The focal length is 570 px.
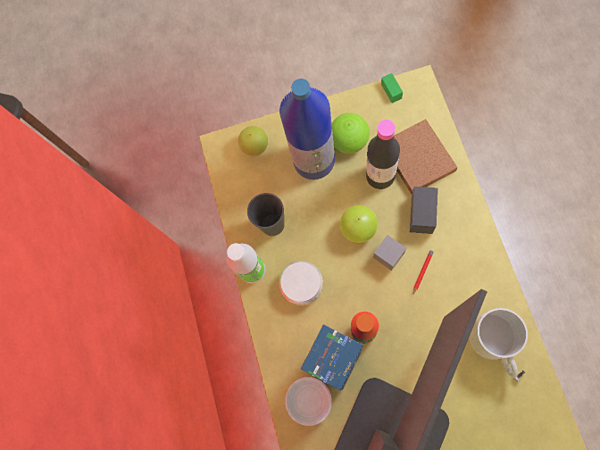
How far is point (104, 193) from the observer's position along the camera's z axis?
1364mm

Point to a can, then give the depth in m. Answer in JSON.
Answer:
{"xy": [301, 283], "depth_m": 1.106}

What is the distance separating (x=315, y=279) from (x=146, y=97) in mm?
1307

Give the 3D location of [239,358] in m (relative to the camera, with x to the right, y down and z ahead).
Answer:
(-0.193, 0.427, 1.830)

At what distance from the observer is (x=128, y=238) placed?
143.4 centimetres

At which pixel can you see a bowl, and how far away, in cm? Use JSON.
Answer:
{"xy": [308, 401], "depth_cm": 107.6}

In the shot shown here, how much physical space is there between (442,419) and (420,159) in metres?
0.501

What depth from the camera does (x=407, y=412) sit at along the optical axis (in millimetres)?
927

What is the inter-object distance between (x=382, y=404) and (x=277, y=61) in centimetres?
142.3

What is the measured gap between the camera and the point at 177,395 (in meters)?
1.447

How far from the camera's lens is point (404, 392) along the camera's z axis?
105.9 cm

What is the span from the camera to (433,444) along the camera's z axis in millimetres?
1031

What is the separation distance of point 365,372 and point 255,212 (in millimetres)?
374

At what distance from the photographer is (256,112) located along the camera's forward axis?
2.057 m

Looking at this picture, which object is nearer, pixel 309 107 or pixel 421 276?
pixel 309 107

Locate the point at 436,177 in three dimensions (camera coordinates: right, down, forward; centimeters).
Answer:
(27.3, -9.6, 115.0)

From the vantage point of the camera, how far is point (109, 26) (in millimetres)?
2214

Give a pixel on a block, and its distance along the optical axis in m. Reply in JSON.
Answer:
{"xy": [423, 210], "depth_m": 1.100}

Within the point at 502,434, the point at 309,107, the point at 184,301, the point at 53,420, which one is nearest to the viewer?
the point at 53,420

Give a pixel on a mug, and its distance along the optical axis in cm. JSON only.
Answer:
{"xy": [499, 337], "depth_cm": 107.5}

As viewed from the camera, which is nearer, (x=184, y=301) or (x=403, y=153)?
(x=403, y=153)
